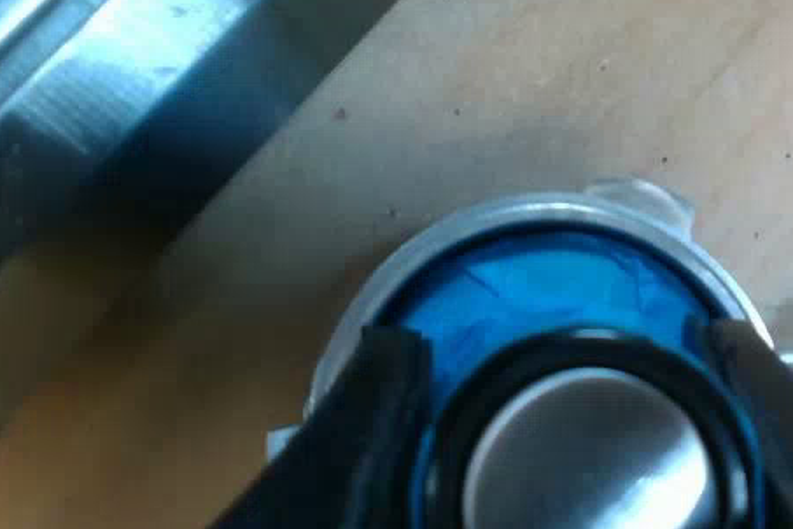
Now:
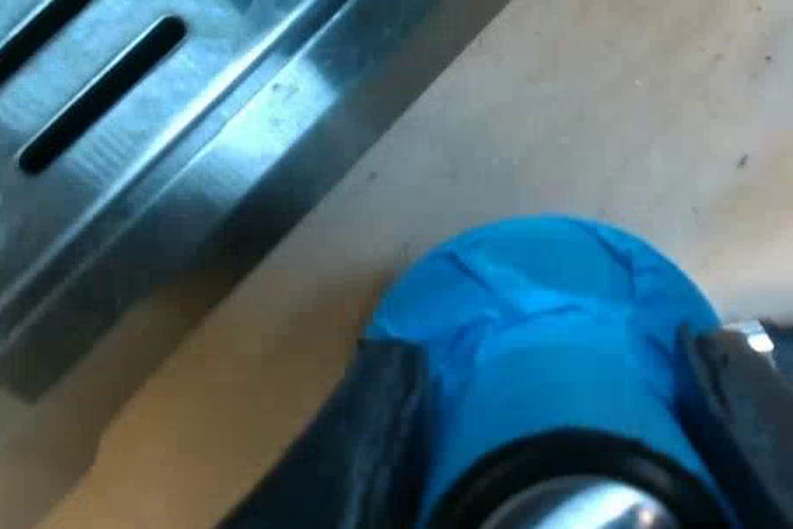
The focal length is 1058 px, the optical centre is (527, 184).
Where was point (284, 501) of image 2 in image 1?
on the gripper
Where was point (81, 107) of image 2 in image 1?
out of view
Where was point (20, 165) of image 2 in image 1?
out of view
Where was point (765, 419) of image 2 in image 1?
on the gripper
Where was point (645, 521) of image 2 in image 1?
moved
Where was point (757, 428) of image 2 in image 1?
on the gripper
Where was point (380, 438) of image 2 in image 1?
on the gripper
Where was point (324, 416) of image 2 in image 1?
on the gripper
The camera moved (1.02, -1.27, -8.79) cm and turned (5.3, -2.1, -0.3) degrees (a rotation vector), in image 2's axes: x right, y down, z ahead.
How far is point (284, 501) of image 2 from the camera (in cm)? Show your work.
Match in image 1: it moves with the camera, so can't triangulate
Depth by eye ≈ 8.2 cm
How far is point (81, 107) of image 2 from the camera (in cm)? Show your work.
Match in image 1: out of view, so can't triangulate
Depth by eye ≈ 18.0 cm
